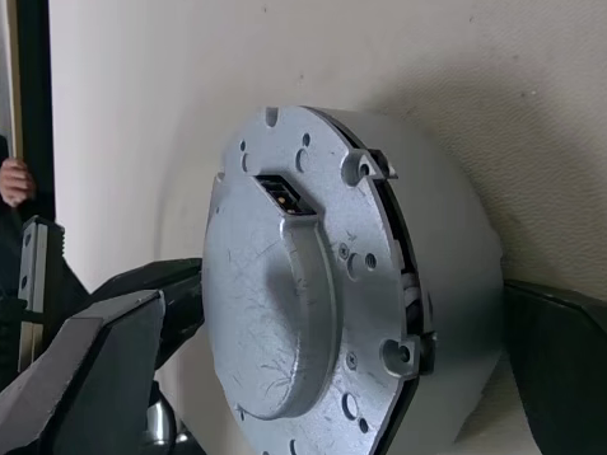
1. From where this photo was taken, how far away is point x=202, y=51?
21.6 centimetres
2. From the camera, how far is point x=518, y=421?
10.2 centimetres
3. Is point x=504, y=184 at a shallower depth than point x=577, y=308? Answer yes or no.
no
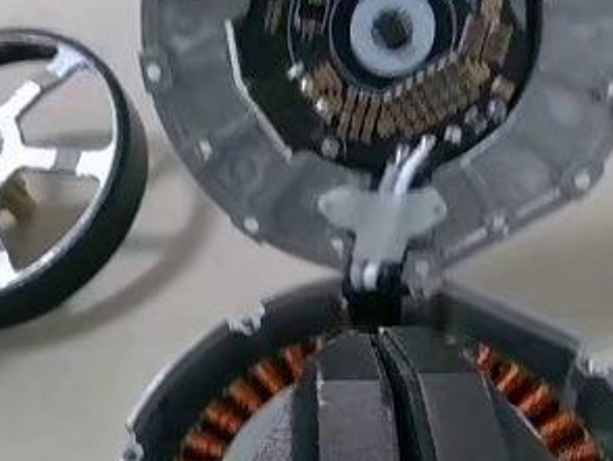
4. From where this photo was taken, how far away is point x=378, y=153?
16.2 centimetres
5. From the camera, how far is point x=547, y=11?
15.1 centimetres
